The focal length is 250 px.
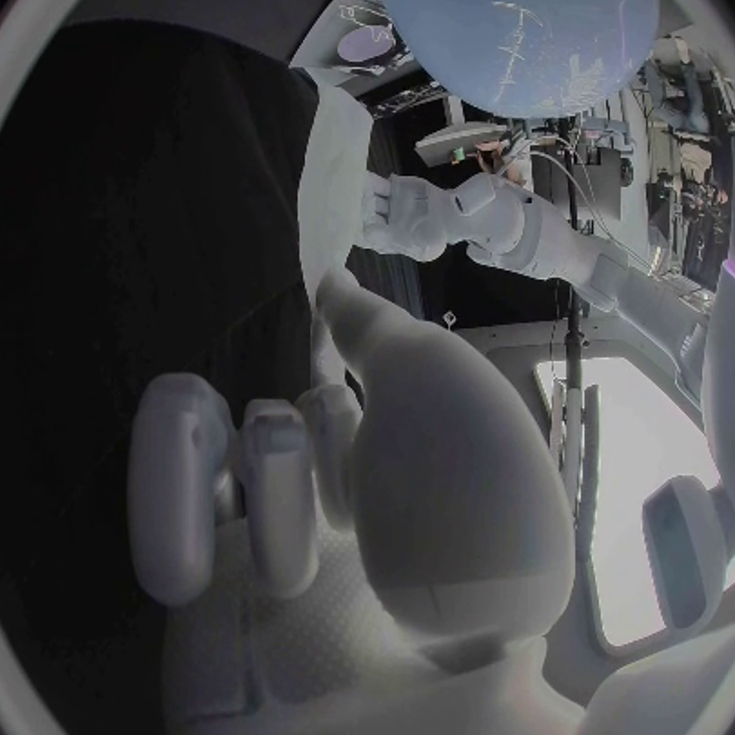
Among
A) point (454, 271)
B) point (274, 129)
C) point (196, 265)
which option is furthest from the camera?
point (454, 271)

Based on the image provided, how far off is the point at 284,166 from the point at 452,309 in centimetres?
261.4

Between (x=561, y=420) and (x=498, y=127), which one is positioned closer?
(x=561, y=420)

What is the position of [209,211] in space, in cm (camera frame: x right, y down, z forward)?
(-35.1, -28.0, 43.8)

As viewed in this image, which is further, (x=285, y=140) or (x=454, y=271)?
(x=454, y=271)

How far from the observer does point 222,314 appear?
484 mm

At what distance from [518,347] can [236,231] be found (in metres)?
2.56

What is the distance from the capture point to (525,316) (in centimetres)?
254.5

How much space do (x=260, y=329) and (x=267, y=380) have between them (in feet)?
0.35

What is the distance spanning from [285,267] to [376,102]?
17.46 inches

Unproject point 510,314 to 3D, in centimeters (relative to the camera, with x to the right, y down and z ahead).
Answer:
(172.1, -51.8, 261.9)

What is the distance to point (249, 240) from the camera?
1.834 feet

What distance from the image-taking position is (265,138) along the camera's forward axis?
0.60m

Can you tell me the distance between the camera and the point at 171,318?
36.5 cm

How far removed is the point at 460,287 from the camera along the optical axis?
2.78 metres

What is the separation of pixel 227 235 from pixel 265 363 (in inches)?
10.92

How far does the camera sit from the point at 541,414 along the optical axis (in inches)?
60.95

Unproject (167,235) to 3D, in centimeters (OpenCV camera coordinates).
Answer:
(-37.7, -20.3, 34.7)

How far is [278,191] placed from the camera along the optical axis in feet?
2.17

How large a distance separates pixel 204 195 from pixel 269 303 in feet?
0.93

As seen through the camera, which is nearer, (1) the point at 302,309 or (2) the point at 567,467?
(2) the point at 567,467

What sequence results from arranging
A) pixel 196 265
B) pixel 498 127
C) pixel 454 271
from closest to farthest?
pixel 196 265, pixel 498 127, pixel 454 271

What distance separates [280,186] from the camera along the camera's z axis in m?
0.67
